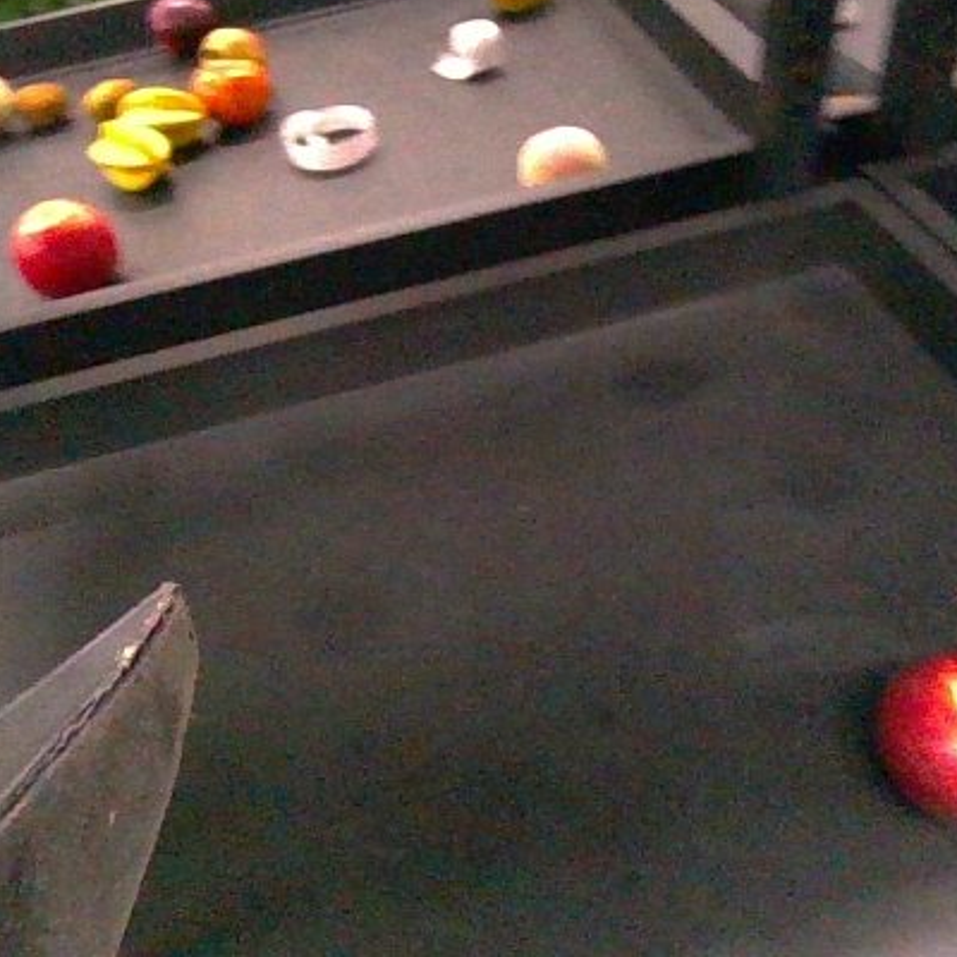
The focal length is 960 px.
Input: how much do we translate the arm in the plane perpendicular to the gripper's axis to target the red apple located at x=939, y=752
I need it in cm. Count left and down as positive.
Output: -21.2, 30.7
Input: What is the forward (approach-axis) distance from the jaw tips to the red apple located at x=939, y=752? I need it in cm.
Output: 23.2
